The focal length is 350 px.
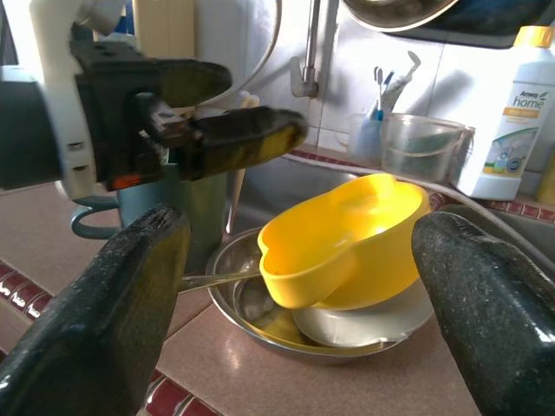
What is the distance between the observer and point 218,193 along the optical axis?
253 millimetres

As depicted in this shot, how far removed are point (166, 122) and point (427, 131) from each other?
0.438 meters

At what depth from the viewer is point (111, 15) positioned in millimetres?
158

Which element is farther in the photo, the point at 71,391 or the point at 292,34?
the point at 292,34

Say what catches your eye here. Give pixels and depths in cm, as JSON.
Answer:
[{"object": "steel dish", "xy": [260, 325], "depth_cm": 21.6}]

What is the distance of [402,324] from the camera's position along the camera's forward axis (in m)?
0.191

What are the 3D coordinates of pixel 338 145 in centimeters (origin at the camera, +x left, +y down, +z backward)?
(-11.5, -11.2, -68.5)

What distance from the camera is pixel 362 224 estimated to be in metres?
0.265

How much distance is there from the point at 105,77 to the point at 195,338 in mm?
159

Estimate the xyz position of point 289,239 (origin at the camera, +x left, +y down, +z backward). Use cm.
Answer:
(-0.7, 2.7, -24.9)

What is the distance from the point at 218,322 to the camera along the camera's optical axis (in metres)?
0.233

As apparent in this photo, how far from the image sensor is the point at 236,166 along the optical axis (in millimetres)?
172

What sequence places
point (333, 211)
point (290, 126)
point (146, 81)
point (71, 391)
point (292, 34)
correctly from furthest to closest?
point (292, 34)
point (333, 211)
point (290, 126)
point (146, 81)
point (71, 391)

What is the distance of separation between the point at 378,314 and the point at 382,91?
435 mm

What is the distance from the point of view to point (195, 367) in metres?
0.198

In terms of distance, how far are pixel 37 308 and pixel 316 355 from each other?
0.189m

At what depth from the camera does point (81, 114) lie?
0.429 ft

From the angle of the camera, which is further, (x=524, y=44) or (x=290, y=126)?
(x=524, y=44)
